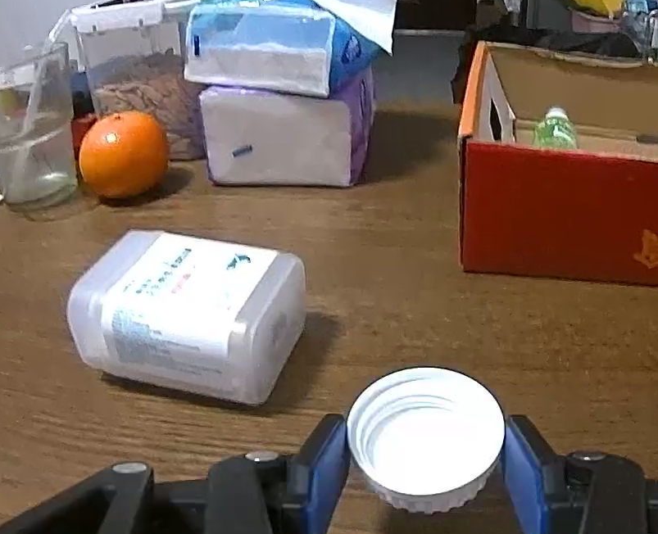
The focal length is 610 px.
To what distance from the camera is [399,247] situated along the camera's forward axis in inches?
12.92

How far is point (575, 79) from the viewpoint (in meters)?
0.441

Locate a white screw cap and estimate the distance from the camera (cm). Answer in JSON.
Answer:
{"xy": [426, 436], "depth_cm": 14.4}

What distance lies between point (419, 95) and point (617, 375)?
293.7cm

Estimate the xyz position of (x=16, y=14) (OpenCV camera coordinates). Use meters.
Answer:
(-1.606, -1.240, 2.596)

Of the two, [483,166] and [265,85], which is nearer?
[483,166]

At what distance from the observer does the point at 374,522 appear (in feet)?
0.609

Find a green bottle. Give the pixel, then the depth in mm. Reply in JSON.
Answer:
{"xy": [555, 128], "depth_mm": 380}

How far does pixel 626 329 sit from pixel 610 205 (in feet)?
0.191

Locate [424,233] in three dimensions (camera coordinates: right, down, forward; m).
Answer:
(0.053, -0.019, 0.338)

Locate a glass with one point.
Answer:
(20, 135)

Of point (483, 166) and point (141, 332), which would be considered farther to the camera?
point (483, 166)

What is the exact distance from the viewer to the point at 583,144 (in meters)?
0.438

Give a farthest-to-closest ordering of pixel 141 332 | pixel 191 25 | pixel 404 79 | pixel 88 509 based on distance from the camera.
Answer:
1. pixel 404 79
2. pixel 191 25
3. pixel 141 332
4. pixel 88 509

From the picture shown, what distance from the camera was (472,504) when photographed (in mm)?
187

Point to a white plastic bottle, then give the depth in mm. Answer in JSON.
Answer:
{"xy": [187, 317], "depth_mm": 220}

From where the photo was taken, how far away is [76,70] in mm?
439

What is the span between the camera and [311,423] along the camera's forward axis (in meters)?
0.226

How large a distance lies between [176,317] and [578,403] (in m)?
0.156

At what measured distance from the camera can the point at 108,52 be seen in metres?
0.420

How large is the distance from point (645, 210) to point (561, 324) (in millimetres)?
67
